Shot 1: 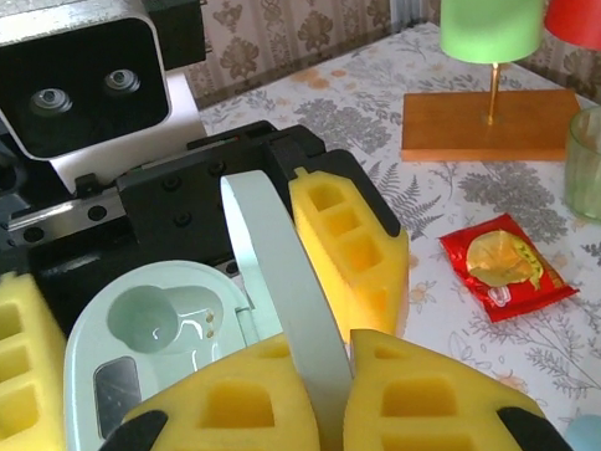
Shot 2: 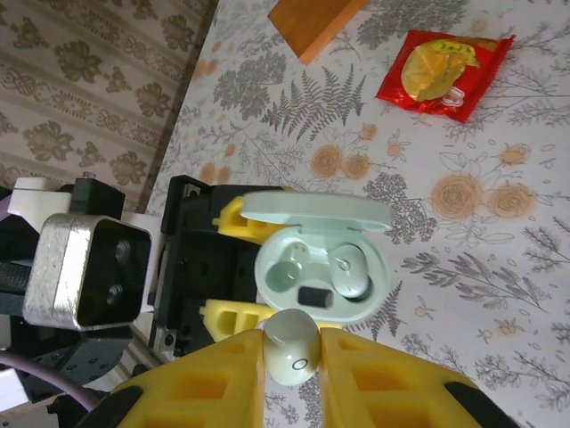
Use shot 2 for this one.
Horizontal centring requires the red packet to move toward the left.
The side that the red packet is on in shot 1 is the right.
